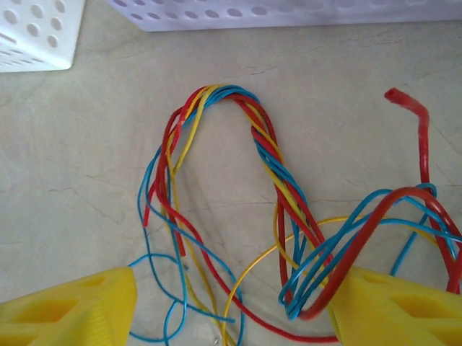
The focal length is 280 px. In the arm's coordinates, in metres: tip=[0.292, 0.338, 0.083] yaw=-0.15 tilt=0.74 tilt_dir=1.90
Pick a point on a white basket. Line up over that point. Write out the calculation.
White basket: at (39, 29)
Where the gripper would land: (280, 258)
Gap right in the image ≈ -0.169 m
Gap up in the image ≈ 0.168 m
Image right, in the arm's axes = (cos(yaw), sin(yaw)) = (cos(-0.15), sin(-0.15)) = (0.989, -0.149)
Image up, in the arm's axes = (-sin(yaw), cos(yaw)) = (0.149, 0.989)
Move = gap right * image right + gap up * image up = -0.169 * (0.989, -0.149) + 0.168 * (0.149, 0.989) = (-0.142, 0.191) m
Goal = tip + move = (0.292, 0.338) + (-0.142, 0.191) = (0.150, 0.529) m
Length of the move = sqrt((-0.142)^2 + 0.191^2) = 0.238 m
Already lined up (within 0.02 m)? 0.238 >= 0.02, so no
